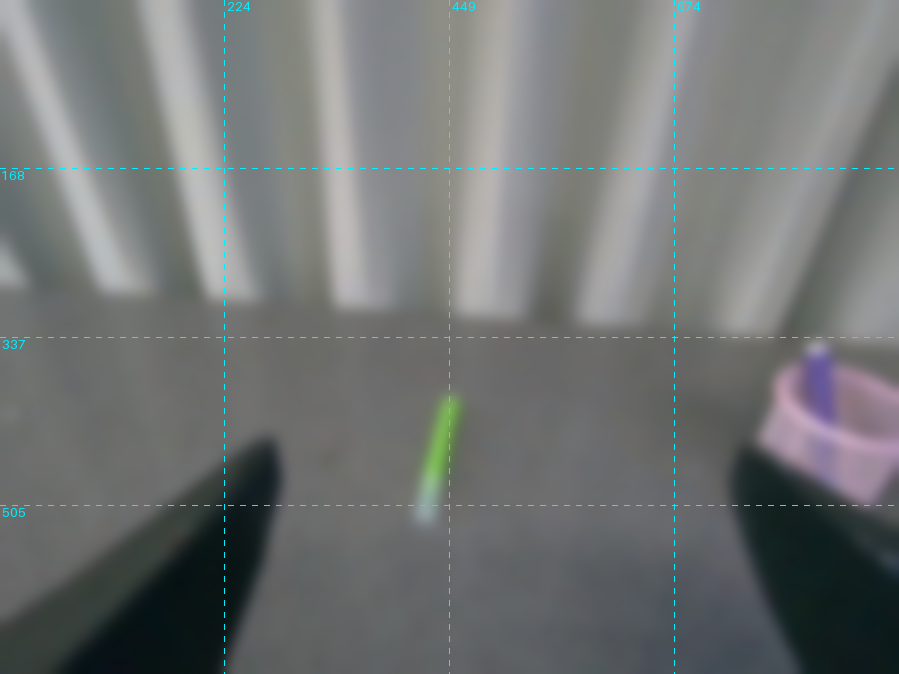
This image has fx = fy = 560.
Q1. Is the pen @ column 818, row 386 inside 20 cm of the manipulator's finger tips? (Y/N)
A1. N

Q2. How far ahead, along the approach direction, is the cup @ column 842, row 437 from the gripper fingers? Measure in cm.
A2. 20.5 cm

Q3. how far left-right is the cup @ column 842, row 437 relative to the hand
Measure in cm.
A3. 24.7 cm to the right

